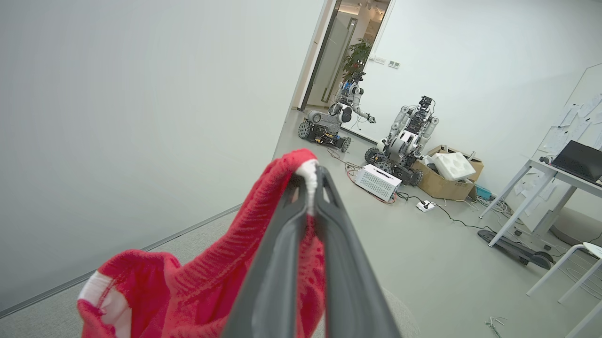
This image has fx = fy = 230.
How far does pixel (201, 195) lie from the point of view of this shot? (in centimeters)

87.3 cm

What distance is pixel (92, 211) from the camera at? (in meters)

0.556 m

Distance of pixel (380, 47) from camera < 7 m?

Yes

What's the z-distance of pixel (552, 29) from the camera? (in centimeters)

237.5 cm

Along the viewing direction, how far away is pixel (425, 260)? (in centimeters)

140.5 cm

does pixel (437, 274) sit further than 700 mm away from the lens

Yes

